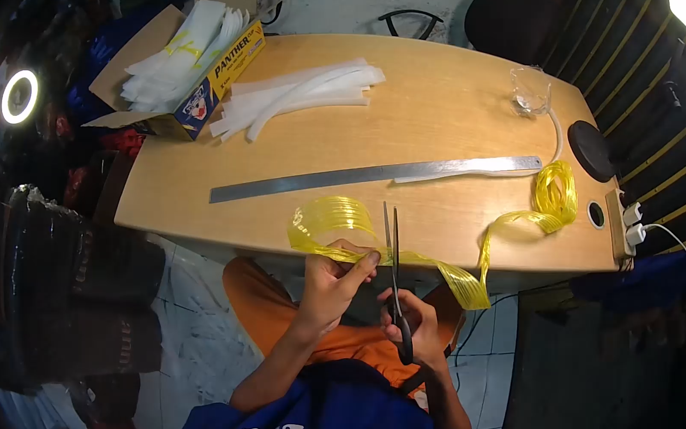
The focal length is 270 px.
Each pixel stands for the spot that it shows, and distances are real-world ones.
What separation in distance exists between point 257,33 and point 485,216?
2.212 ft

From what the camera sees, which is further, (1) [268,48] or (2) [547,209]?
(1) [268,48]

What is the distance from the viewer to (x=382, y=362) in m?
0.491

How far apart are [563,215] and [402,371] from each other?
0.434 meters

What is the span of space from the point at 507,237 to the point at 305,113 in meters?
0.427

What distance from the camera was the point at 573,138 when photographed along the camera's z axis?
432 millimetres

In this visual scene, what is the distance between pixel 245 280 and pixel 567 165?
0.779 meters

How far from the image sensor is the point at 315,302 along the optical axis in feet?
0.914

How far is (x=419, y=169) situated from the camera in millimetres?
424

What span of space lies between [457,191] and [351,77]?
0.301 m

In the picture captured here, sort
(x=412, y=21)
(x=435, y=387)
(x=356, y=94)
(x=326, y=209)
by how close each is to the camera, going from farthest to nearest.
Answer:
(x=412, y=21) → (x=356, y=94) → (x=435, y=387) → (x=326, y=209)

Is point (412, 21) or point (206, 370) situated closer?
point (206, 370)

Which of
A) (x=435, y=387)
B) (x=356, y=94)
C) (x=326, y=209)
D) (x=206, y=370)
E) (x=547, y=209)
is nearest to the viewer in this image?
(x=326, y=209)

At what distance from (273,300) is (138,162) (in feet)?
1.571

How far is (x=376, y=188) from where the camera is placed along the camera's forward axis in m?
0.417

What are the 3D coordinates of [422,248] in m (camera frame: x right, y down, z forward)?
(0.118, 0.050, 0.381)

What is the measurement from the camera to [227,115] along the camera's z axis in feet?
1.509

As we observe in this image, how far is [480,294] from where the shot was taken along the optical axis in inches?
11.06

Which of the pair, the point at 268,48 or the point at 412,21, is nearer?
the point at 268,48

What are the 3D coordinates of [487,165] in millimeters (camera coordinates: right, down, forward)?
(259, -90, 419)

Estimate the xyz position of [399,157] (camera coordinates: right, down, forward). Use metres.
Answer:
(0.095, -0.098, 0.435)

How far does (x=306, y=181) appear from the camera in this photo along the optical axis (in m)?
0.433

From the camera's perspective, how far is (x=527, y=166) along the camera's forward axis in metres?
0.418
